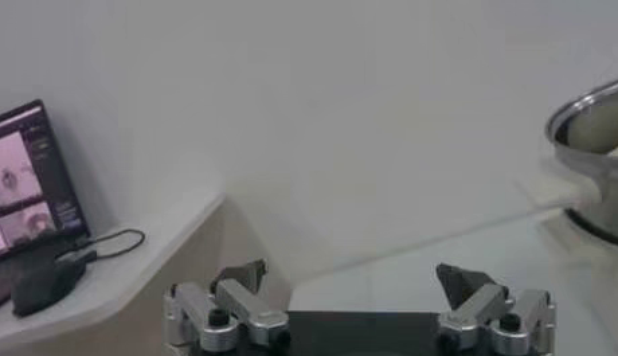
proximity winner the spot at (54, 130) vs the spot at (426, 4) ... the spot at (426, 4)
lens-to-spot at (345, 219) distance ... 0.76 meters
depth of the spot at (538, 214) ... 0.69 meters
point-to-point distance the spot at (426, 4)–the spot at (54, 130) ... 0.64 meters
